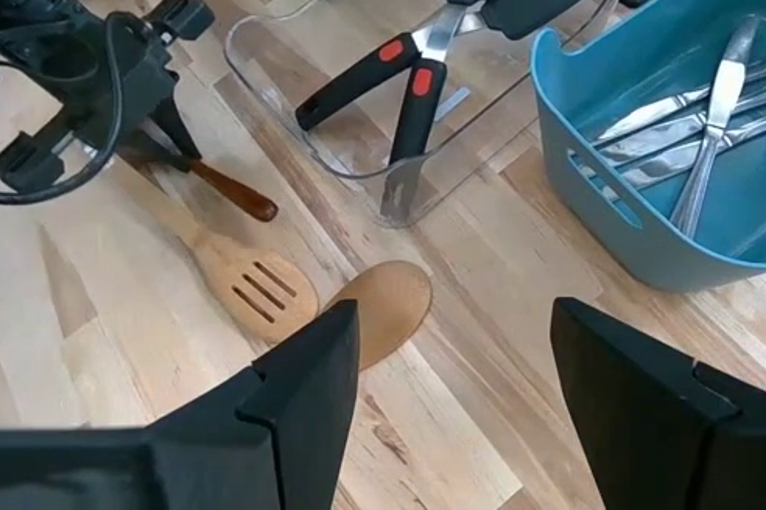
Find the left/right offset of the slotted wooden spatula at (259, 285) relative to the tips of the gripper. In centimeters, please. Left 12.9 cm.
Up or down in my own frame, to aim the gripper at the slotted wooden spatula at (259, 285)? Down.
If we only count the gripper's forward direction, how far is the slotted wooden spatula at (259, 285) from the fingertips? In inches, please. About 9.6 in.
